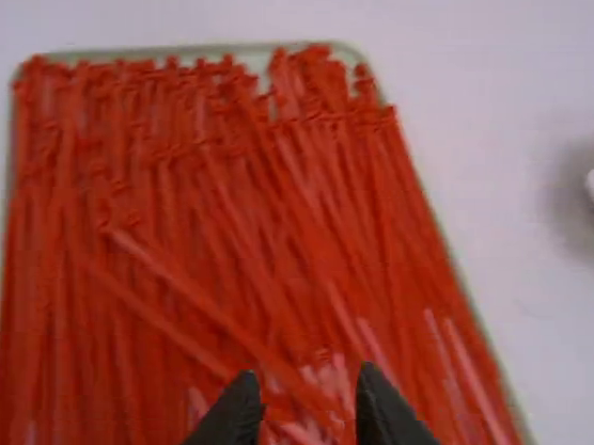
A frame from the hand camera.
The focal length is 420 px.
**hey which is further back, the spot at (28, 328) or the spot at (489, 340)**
Farther: the spot at (489, 340)

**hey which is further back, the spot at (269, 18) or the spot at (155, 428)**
Farther: the spot at (269, 18)

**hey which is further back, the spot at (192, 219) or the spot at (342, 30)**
Farther: the spot at (342, 30)

